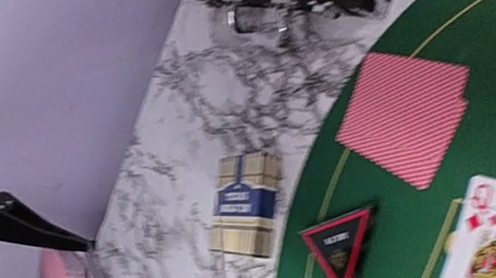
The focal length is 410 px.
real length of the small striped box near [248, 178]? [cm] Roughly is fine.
9
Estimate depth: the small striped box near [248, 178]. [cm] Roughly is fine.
36
